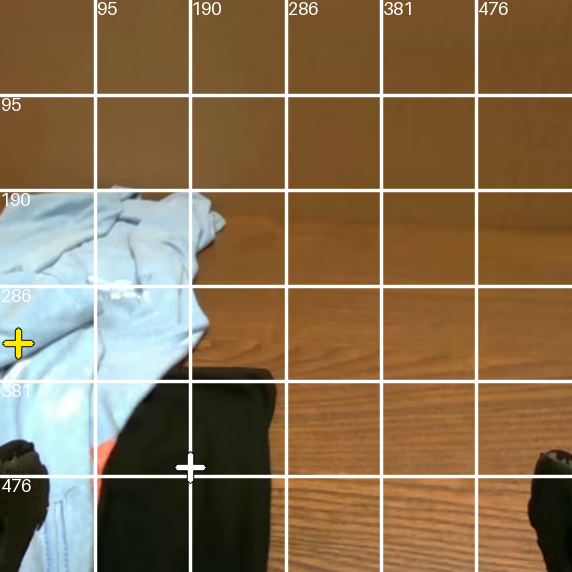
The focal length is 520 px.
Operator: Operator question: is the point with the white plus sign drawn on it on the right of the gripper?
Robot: No.
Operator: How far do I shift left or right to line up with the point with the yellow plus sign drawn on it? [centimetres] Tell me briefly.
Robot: Should be 16.6 centimeters to the left.
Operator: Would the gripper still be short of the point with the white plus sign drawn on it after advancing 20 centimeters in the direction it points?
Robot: No.
